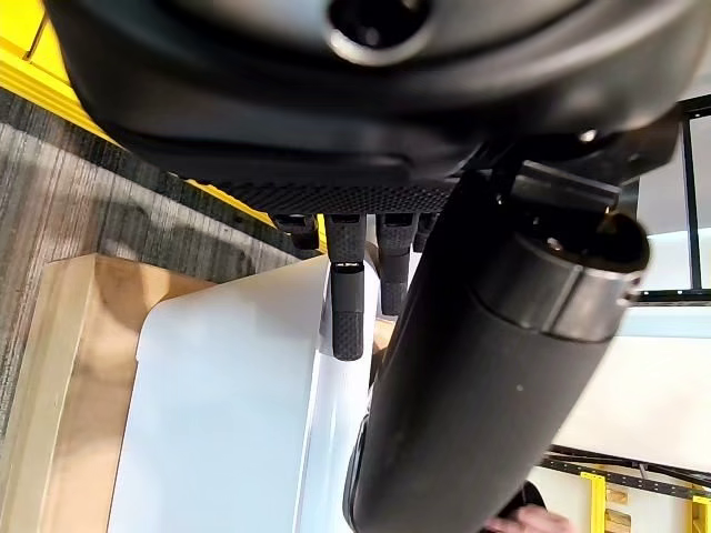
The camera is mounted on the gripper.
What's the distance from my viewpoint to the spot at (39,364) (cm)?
38.6 cm

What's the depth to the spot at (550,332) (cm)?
6.7 cm

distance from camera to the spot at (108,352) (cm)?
35.4 cm

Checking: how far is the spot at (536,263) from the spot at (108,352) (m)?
0.431 m

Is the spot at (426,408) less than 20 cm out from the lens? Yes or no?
Yes

